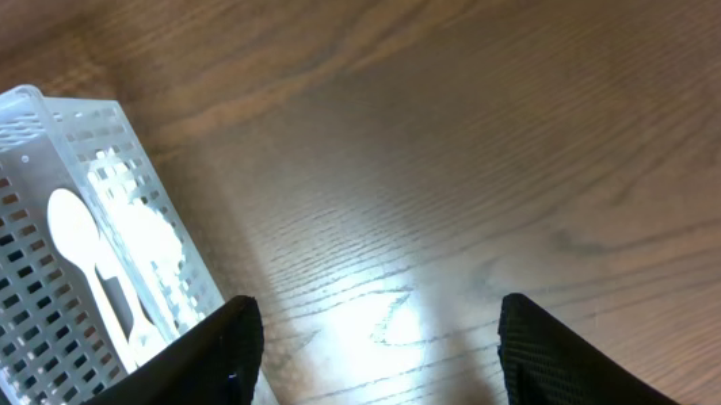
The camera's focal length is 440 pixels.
### What is the forward (approach-axis) distance from the jaw tips to the white spoon @ (73, 230)? Roughly is fine.
225 mm or so.

### What lateral offset do the fingertips have to make up to be aligned with the white spoon @ (73, 230)? Roughly is fine.
About 242 mm left.

